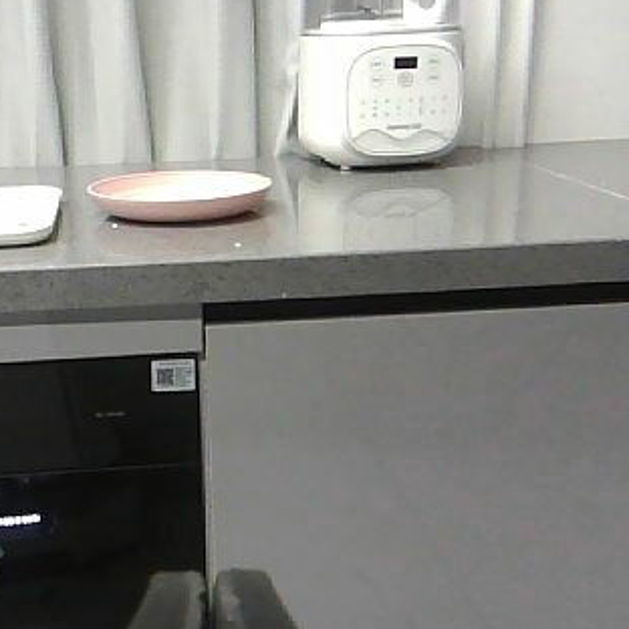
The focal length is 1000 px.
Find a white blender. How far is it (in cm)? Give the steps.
Position in the image: (380, 83)
Edge pixels: (301, 56), (460, 56)
Apparent size = 460 - 301 = 159 px
Real size ≈ 20.5 cm
Distance from the camera = focal length · real size / apparent size = 1000 · 20.5 / 159 = 128.9 cm
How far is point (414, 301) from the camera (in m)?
0.909
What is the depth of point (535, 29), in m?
1.437
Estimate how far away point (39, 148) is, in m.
1.449
